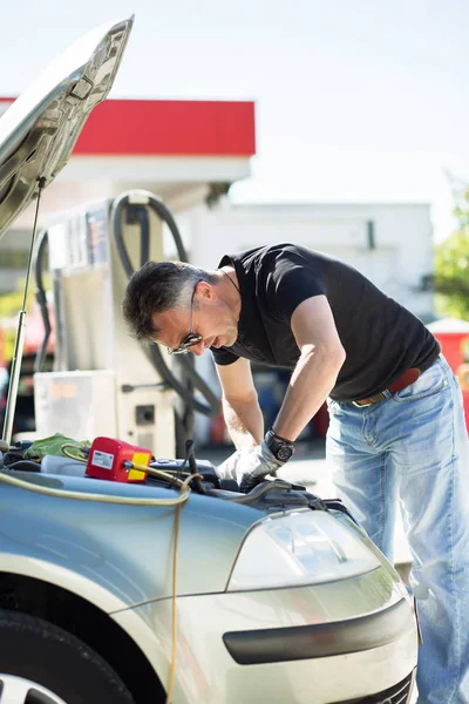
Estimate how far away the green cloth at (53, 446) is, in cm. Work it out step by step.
Endpoints: (28, 447), (90, 447)
Real size ≈ 19.8 cm
Apparent size = 90 − 28 = 62 px
Focal length ≈ 920 px
Distance from the camera = focal length × real size ÷ apparent size = 920 × 19.8 ÷ 62 = 293.8 cm
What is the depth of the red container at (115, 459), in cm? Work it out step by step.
Endpoints: (87, 455), (149, 465)
Real size ≈ 16.9 cm
Apparent size = √((149 − 87)² + (465 − 455)²) = 63 px
Distance from the camera = focal length × real size ÷ apparent size = 920 × 16.9 ÷ 63 = 246.8 cm
